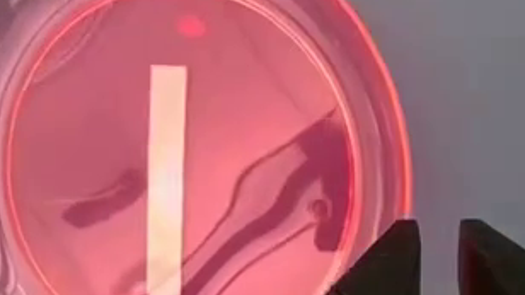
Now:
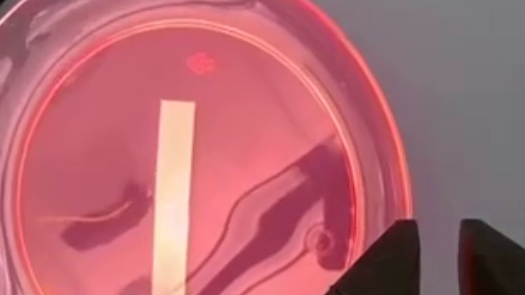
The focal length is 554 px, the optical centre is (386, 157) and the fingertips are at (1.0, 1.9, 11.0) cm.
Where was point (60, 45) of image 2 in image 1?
[46, 8]
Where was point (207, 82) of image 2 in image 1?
[198, 47]
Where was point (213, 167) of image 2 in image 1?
[207, 139]
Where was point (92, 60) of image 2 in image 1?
[80, 24]
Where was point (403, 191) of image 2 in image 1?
[404, 169]
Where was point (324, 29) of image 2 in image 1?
out of view
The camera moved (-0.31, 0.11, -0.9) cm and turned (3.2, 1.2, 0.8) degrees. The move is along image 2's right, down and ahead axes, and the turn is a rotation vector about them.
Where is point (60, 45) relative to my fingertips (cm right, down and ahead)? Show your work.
In image 1: (46, 8)
Lens distortion: small
With the camera's turn undone = (46, 8) rotated by (-3.2, -1.2, -0.8) degrees = (33, 44)
Shift in x = 33 - 60 = -27 px
Pixels from centre = 33 - 386 = -353 px
Depth = (focal length * move right - pixels from centre * move ahead) / shift = (554 * (-0.31) - (-353) * (-0.9)) / (-27) = (-171.74 - 317.7) / (-27) = -489.44 / (-27) = 18.1 cm
Right of the camera: about -10.8 cm
Down from the camera: about -3.7 cm
Offset = (right, down, depth) - fingertips = (-10.8, -3.7, 18.1) - (1.0, 1.9, 11.0) = (-11.8, -5.6, 7.1) cm
Between the fingers? no
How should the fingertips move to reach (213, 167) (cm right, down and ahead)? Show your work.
In image 1: (207, 139)
Lens distortion: small
With the camera's turn undone = (207, 139) rotated by (-3.2, -1.2, -0.8) degrees = (194, 173)
Shift in x = 194 - 213 = -19 px
Pixels from centre = 194 - 386 = -192 px
Depth = (focal length * move right - pixels from centre * move ahead) / shift = (554 * (-0.31) - (-192) * (-0.9)) / (-19) = (-171.74 - 172.8) / (-19) = -344.54 / (-19) = 18.1 cm
Right of the camera = (x - centre x) * depth / focal length = (213 - 386) * 18.1 / 554 = -5.7 cm
Down from the camera = (y - centre y) * depth / focal length = (167 - 157) * 18.1 / 554 = 0.3 cm
Offset = (right, down, depth) - fingertips = (-5.7, 0.3, 18.1) - (1.0, 1.9, 11.0) = (-6.7, -1.6, 7.1) cm
Between the fingers? no
